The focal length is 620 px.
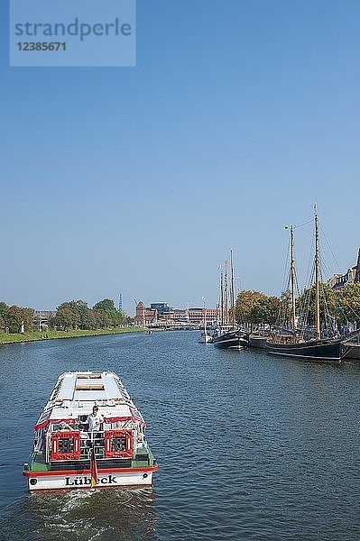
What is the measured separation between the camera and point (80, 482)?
24.2 meters

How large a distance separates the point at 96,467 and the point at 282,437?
1485cm

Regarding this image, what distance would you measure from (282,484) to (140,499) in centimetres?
658

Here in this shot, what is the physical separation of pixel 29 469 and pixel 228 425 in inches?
697

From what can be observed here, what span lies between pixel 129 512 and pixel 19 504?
15.0 ft

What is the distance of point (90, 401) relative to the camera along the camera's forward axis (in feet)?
92.3

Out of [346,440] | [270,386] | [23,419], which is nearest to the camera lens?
[346,440]

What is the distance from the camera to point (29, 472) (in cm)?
2412

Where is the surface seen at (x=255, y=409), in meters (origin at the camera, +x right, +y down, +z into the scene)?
(5.48, 10.07, 45.09)

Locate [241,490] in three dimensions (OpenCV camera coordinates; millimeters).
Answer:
(2581, 9281, 26250)

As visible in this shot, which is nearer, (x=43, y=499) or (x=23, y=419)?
(x=43, y=499)

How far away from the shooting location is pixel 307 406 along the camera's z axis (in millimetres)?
46469

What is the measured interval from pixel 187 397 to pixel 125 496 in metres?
28.2

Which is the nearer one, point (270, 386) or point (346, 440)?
point (346, 440)

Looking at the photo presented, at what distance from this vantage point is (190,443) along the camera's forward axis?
34406 millimetres

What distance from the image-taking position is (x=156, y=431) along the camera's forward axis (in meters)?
37.7

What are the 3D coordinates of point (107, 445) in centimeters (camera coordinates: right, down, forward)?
(-287, 697, 2480)

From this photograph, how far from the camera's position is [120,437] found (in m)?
25.0

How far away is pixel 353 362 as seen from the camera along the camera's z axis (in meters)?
79.8

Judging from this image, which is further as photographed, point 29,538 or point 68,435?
point 68,435

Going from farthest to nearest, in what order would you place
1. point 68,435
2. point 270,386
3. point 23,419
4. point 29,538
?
point 270,386, point 23,419, point 68,435, point 29,538

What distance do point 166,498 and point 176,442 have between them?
9592 mm

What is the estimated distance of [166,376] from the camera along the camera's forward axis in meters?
69.8
